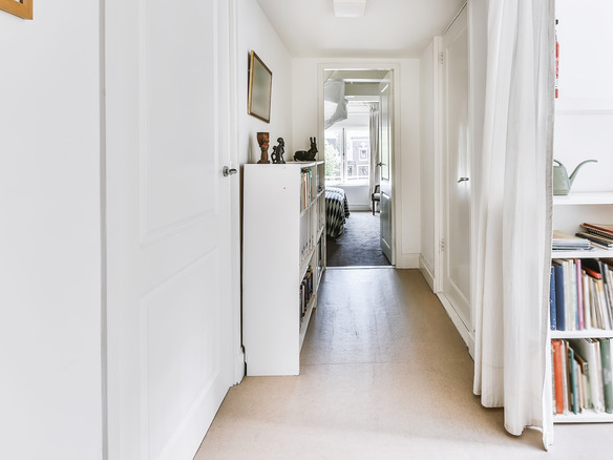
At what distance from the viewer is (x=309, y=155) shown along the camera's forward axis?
3.91 meters

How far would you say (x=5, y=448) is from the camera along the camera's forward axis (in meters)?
0.85

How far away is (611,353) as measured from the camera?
177 centimetres

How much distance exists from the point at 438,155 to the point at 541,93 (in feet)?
7.59

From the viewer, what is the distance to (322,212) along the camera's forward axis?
462 centimetres

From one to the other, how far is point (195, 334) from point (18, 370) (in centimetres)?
94

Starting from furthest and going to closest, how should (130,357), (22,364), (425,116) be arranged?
1. (425,116)
2. (130,357)
3. (22,364)

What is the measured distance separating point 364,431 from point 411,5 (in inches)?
109

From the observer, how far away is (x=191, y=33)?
1.73 metres

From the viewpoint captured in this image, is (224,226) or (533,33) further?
(224,226)

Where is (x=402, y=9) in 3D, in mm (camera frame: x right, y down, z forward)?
(699, -1593, 3190)

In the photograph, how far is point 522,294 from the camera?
5.64 ft

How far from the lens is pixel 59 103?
38.5 inches

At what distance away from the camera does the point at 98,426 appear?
1128mm

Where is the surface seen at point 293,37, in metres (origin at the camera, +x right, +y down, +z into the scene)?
(-0.11, -1.70, 3.97)

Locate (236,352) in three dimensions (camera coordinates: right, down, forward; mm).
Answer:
(-363, 644, 2384)

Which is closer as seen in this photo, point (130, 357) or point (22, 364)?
point (22, 364)

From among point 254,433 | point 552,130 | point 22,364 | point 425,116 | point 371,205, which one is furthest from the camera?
point 371,205

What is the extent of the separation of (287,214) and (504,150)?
114 cm

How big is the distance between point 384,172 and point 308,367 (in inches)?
138

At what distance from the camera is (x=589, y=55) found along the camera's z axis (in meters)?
2.02

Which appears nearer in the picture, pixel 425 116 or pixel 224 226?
pixel 224 226

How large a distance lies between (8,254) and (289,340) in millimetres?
1760
